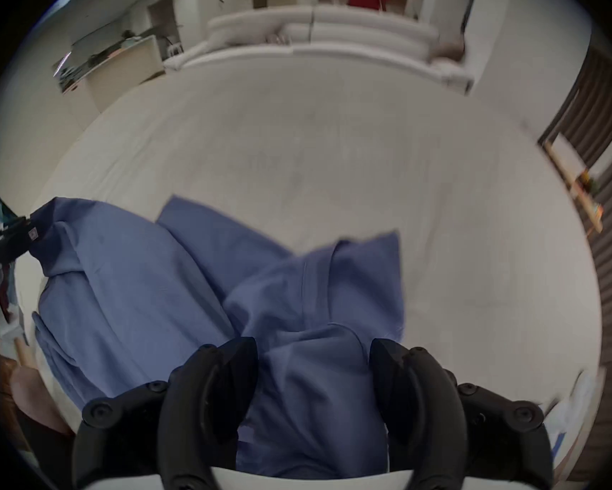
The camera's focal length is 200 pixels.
A string stretched from the spot at pixel 165,116 to the spot at pixel 250,90 would measure 172mm.
A string stretched from the spot at pixel 480,195 to the spot at pixel 328,101 would measure 262mm.
Between the spot at pixel 198,93 and the spot at pixel 289,87, the distance is 191mm.
The camera is separated from the spot at pixel 165,116 by 275mm.
